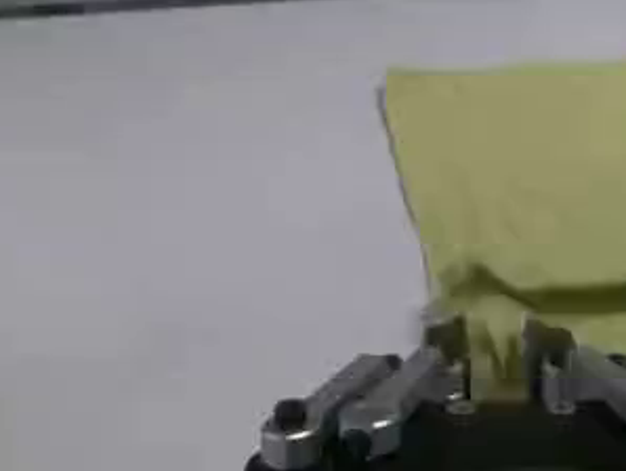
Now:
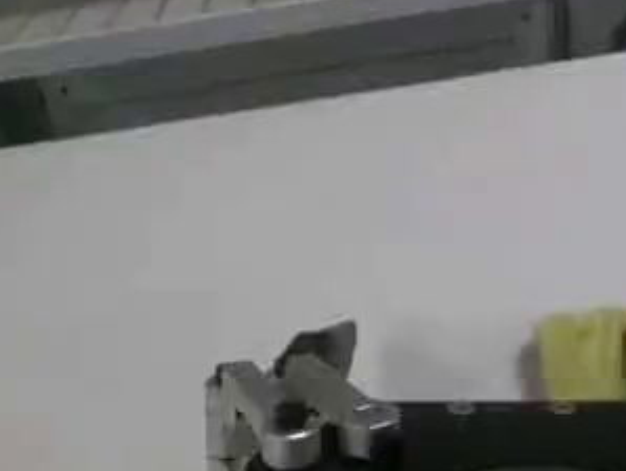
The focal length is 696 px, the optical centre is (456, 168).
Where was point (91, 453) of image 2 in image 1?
[181, 108]
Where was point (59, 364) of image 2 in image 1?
[160, 86]
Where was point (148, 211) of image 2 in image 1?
[199, 40]
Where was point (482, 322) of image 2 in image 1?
[369, 79]
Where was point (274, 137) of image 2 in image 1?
[273, 15]
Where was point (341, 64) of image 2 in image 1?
hidden
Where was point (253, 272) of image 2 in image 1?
[258, 62]
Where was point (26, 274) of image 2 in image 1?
[135, 59]
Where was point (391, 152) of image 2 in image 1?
[341, 23]
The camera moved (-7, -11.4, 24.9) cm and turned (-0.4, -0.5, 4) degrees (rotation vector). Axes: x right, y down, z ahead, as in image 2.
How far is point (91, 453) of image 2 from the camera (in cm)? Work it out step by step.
In image 1: (181, 108)
Lens distortion: small
Without the rotation = (181, 108) rotated by (0.4, 0.5, -4) degrees = (184, 122)
Disparity in y = 122 - 453 = -331 px
Pixels from centre = 122 - 168 = -46 px
Depth = (focal length × move down - pixels from centre × move ahead) / disparity = (696 × (-11.4) - (-46) × 24.9) / (-331) = (-7934.4 - (-1145.4)) / (-331) = -6789 / (-331) = 20.5 cm
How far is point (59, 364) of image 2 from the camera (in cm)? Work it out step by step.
In image 1: (160, 86)
Lens distortion: small
Without the rotation = (160, 86) rotated by (0.4, 0.5, -4) degrees = (162, 102)
Disparity in y = 102 - 364 = -262 px
Pixels from centre = 102 - 168 = -66 px
Depth = (focal length × move down - pixels from centre × move ahead) / disparity = (696 × (-11.4) - (-66) × 24.9) / (-262) = (-7934.4 - (-1643.4)) / (-262) = -6291 / (-262) = 24.0 cm
